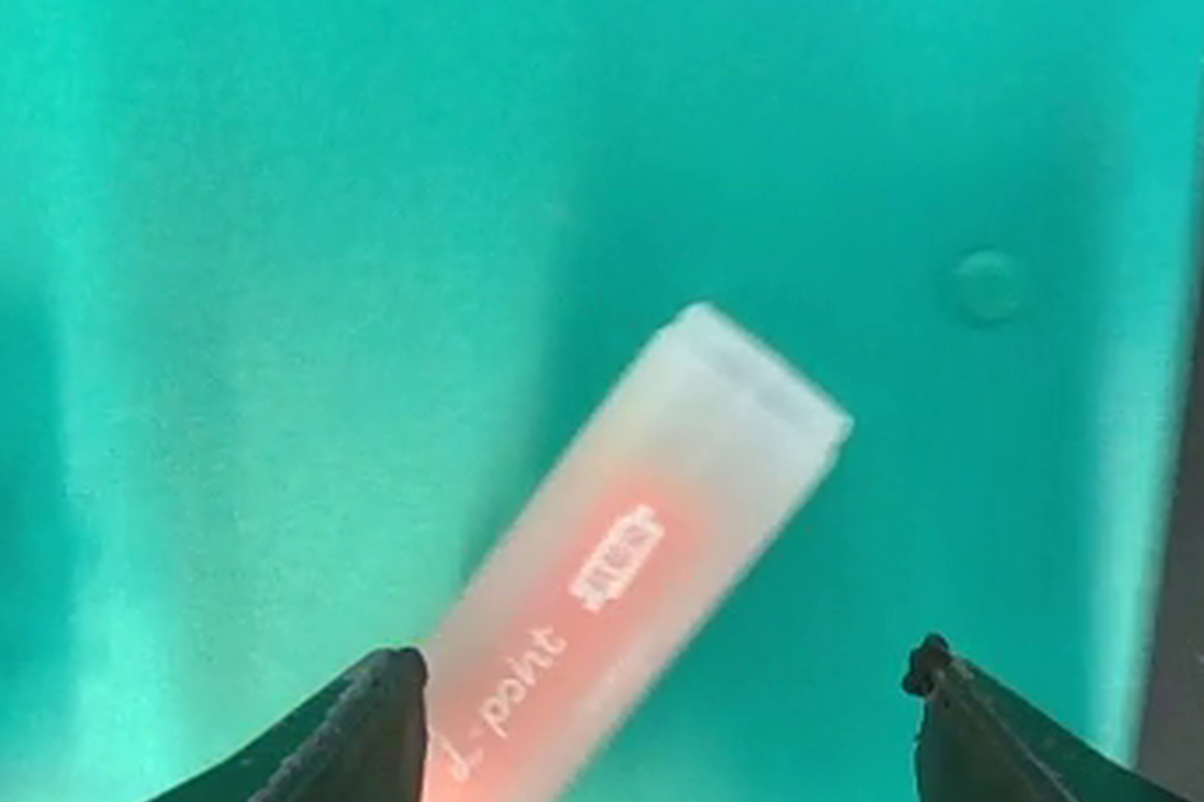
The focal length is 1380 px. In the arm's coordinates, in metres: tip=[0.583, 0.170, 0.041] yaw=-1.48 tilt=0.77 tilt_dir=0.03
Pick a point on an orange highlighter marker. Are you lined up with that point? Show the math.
Orange highlighter marker: pixel (708, 443)
Spot straight below the gripper: (661, 683)
Error right in the image ≈ 0.005 m
Error up in the image ≈ 0.027 m
Image right, in the arm's axes = (cos(yaw), sin(yaw)) = (cos(-1.48), sin(-1.48)) = (0.091, -0.996)
Image up, in the arm's axes = (-sin(yaw), cos(yaw)) = (0.996, 0.091)
Move = error right × image right + error up × image up = 0.005 × (0.091, -0.996) + 0.027 × (0.996, 0.091) = (0.027, -0.003) m
Target = tip + move = (0.583, 0.170) + (0.027, -0.003) = (0.610, 0.167) m
Length of the move = √(0.027² + (-0.003)²) = 0.027 m
Lined up (within 0.02 m)? 0.027 ≥ 0.02, so no
